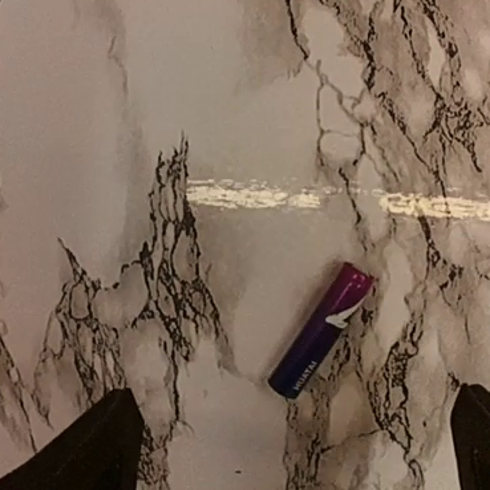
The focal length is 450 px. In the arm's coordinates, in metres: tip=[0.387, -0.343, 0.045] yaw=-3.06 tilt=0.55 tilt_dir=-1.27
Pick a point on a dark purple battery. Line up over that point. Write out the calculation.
Dark purple battery: pixel (345, 294)
Where the gripper would land: (311, 375)
Gap right in the image: about 0.010 m
Gap up in the image: about 0.025 m
Image right, in the arm's axes = (cos(yaw), sin(yaw)) = (cos(-3.06), sin(-3.06)) = (-0.997, -0.082)
Image up, in the arm's axes = (-sin(yaw), cos(yaw)) = (0.082, -0.997)
Move = gap right * image right + gap up * image up = 0.010 * (-0.997, -0.082) + 0.025 * (0.082, -0.997) = (-0.008, -0.026) m
Target = tip + move = (0.387, -0.343) + (-0.008, -0.026) = (0.379, -0.369) m
Length of the move = sqrt((-0.008)^2 + (-0.026)^2) = 0.027 m
Lined up already (within 0.02 m)? 0.027 >= 0.02, so no
